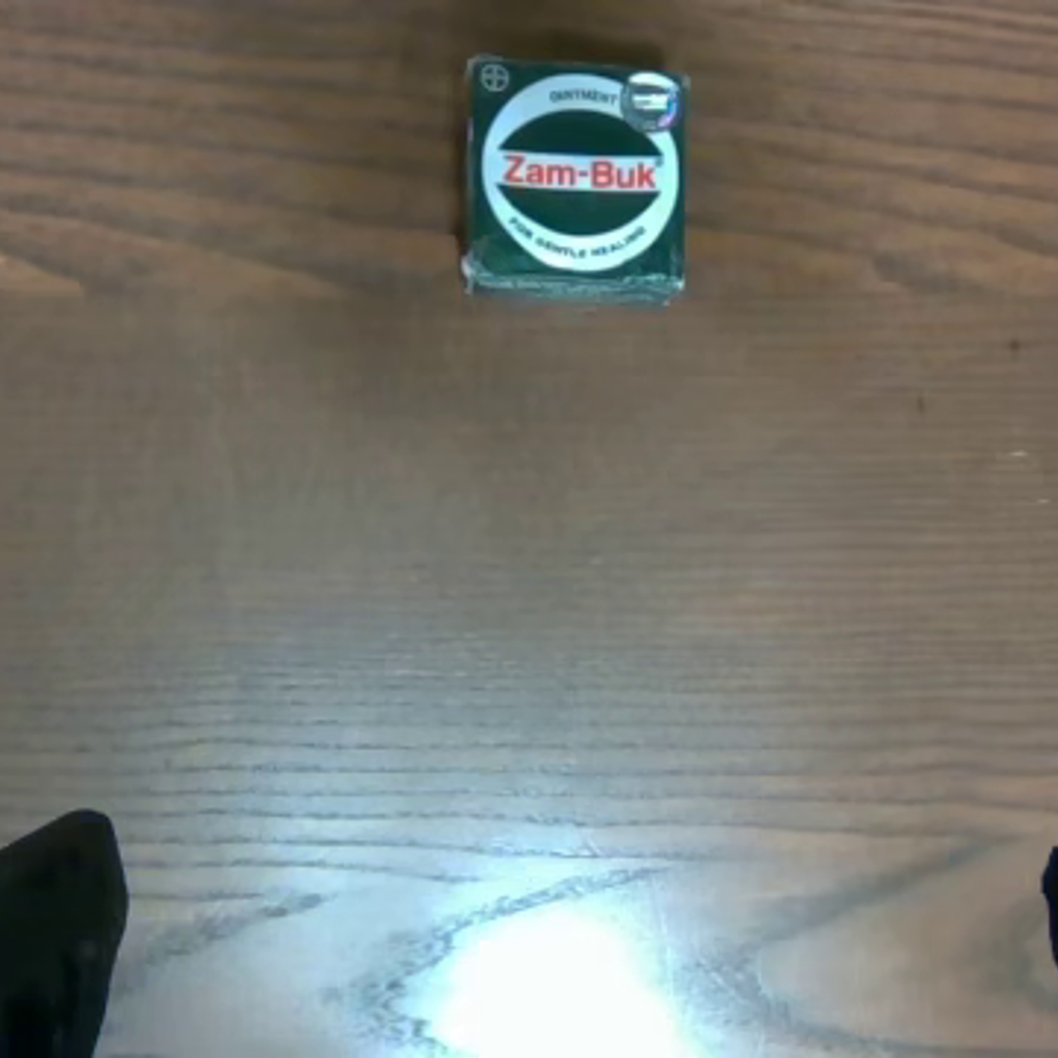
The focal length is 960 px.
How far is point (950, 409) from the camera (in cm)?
31.1
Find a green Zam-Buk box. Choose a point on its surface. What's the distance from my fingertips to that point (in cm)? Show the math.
Where the fingertips would meet: pixel (572, 869), depth ≈ 9.5 cm
Green Zam-Buk box: pixel (577, 127), depth ≈ 26.9 cm
Ahead = object depth - fingertip depth = 26.9 - 9.5 = 17.4 cm
Right of the fingertips ≈ 0.0 cm
Down from the fingertips ≈ -14.8 cm
Distance = √(ahead² + right² + down²) = √(17.4² + 0.0² + (-14.8)²) = 22.8 cm
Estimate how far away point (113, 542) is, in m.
0.280
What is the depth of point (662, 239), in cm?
27.2
